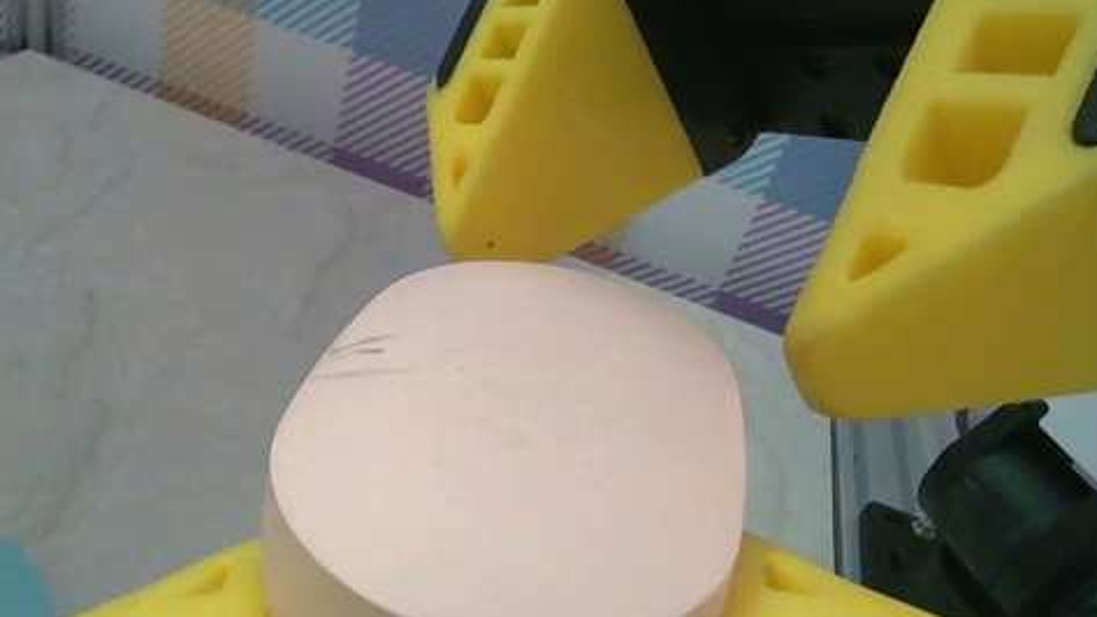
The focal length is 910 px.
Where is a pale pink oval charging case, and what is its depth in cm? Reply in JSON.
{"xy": [509, 472], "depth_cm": 7.0}
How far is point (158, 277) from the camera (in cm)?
57.2
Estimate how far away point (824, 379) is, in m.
0.099
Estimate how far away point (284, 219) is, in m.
0.659
